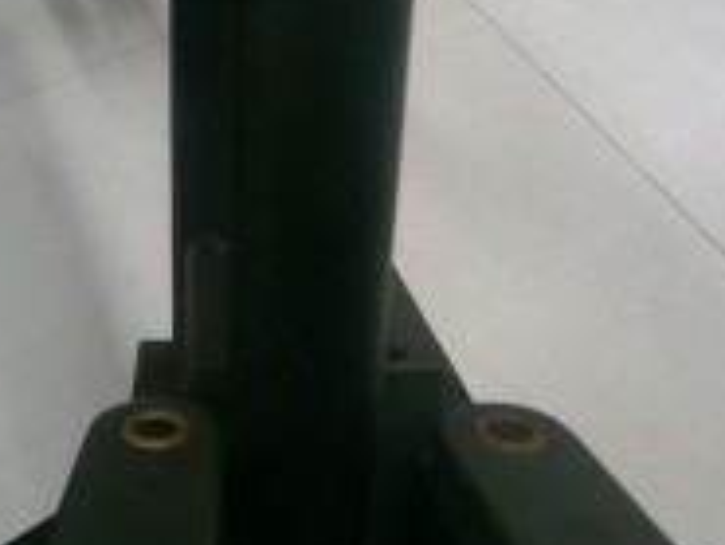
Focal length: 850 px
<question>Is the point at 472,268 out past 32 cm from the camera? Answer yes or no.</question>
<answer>No</answer>
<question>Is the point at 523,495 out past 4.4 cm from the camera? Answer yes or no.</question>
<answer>Yes</answer>
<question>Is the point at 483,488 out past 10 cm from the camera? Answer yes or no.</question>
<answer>No</answer>
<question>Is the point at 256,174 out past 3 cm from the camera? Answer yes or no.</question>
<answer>Yes</answer>
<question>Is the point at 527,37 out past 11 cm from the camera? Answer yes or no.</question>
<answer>Yes</answer>
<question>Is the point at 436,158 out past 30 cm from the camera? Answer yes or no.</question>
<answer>No</answer>
